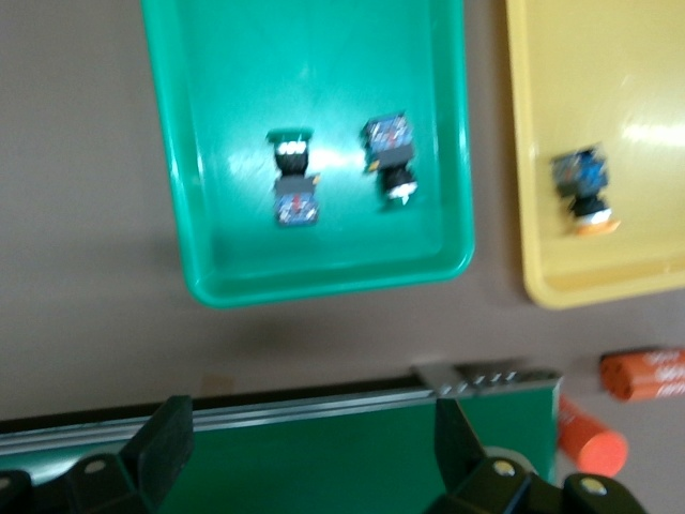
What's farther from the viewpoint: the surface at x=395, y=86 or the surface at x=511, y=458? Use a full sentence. Checking the surface at x=395, y=86 against the surface at x=511, y=458, the farther from the camera turns out to be the surface at x=395, y=86.
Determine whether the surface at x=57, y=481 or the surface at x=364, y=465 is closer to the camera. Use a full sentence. Looking at the surface at x=57, y=481 and the surface at x=364, y=465, what sits nearer the lens is the surface at x=57, y=481.
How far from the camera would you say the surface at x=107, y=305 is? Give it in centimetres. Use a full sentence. From the lens, the surface at x=107, y=305 is about 36.2 centimeters away.
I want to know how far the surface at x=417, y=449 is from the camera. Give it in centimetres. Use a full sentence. From the viewpoint of this photo, the surface at x=417, y=449 is 34.7 centimeters away.
